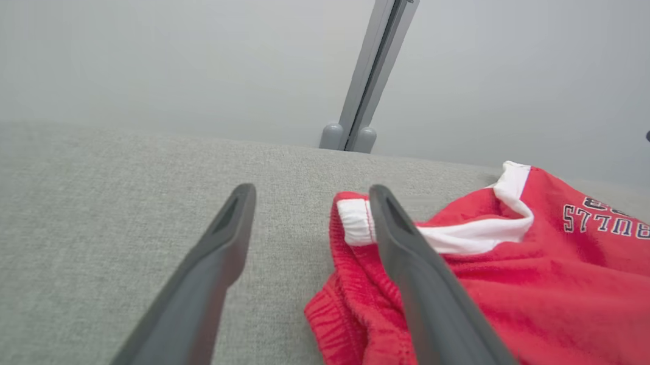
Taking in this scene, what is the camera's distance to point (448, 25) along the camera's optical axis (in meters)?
0.46

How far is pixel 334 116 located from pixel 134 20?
0.34 metres

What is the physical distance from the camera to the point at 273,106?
525 mm

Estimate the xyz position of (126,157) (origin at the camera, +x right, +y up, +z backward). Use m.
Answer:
(-0.152, 0.019, -0.226)

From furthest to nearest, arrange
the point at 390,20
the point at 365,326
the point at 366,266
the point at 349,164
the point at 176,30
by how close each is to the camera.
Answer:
the point at 390,20
the point at 176,30
the point at 349,164
the point at 366,266
the point at 365,326

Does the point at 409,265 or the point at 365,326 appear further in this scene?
the point at 365,326

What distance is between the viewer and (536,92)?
562 mm

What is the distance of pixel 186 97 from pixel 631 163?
1036 millimetres

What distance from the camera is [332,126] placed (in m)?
0.56

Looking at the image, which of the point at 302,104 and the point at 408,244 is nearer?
the point at 408,244

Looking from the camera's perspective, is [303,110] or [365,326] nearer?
[365,326]

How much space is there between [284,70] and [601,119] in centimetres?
67.7

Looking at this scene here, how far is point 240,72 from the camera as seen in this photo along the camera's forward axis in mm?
475

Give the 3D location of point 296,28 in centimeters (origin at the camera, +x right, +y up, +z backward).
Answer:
(-4.3, 23.1, -44.0)

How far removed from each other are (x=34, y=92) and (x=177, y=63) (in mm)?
243

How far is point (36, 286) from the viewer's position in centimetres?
13.7

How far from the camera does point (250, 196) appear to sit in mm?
96

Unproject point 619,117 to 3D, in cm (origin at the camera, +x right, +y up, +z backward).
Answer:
(63.9, 14.1, -62.1)

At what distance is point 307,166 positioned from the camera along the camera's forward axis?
264 millimetres

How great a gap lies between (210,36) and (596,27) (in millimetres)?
638

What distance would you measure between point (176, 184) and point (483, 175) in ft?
0.98

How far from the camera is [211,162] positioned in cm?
24.1

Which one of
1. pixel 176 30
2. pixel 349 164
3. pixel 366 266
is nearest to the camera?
pixel 366 266
